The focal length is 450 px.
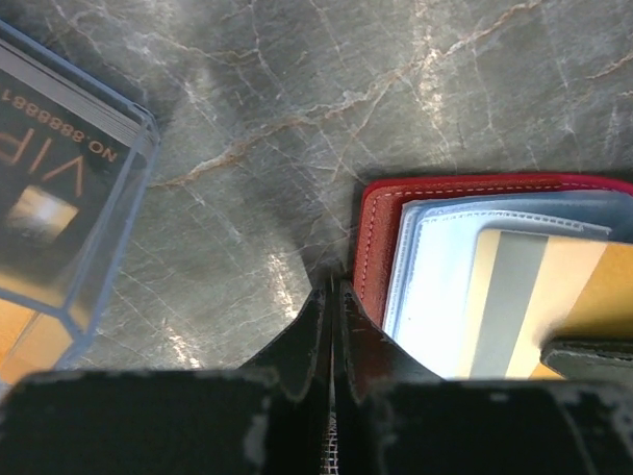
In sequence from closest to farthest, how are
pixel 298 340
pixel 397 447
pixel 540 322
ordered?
pixel 397 447 < pixel 298 340 < pixel 540 322

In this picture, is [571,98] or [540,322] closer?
[571,98]

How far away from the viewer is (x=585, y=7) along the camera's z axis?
9.8cm

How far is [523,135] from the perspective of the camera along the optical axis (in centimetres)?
11.8

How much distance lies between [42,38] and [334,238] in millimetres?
86

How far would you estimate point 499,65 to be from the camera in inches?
4.15

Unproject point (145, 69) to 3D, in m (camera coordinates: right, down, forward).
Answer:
(-0.038, -0.037, 0.102)

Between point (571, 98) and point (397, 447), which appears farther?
point (571, 98)

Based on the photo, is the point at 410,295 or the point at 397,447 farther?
the point at 410,295

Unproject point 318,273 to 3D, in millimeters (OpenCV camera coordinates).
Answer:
(1, 12, 146)

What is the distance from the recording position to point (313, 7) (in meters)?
0.095

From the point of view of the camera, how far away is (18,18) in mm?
94

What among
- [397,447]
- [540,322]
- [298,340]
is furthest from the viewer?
[540,322]

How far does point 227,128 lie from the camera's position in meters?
0.112

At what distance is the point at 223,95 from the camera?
10.7cm

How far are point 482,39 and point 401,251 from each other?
0.194ft

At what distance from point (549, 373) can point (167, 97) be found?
0.505 feet

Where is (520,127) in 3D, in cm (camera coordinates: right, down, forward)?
(5.4, -2.9, 11.6)

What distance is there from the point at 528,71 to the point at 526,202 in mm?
36

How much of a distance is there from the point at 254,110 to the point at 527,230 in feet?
0.276

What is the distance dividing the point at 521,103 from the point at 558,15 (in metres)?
0.021

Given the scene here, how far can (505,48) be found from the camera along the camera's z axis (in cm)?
10.3

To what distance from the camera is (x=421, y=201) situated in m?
0.124
